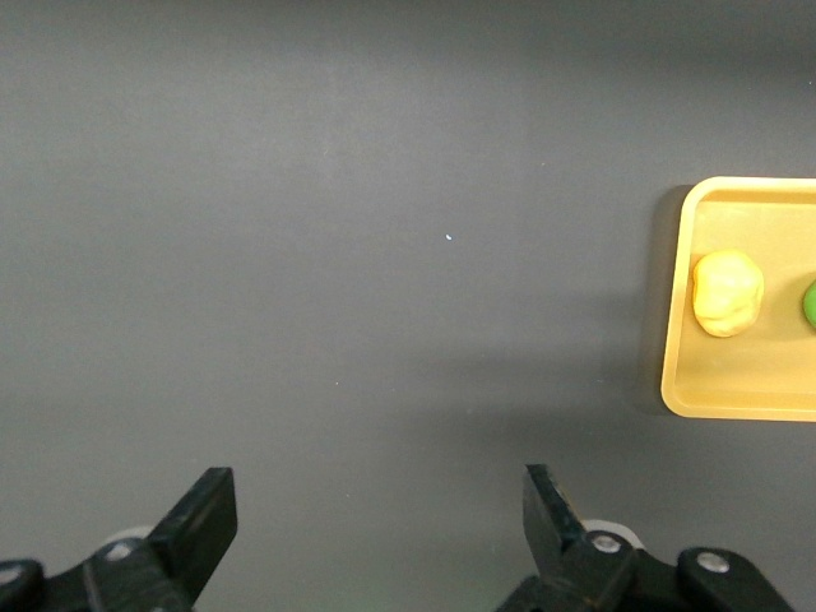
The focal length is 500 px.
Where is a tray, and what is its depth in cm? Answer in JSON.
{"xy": [752, 375], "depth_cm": 55.6}
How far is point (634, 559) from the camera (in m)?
0.101
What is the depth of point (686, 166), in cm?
52.9
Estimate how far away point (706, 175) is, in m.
0.530
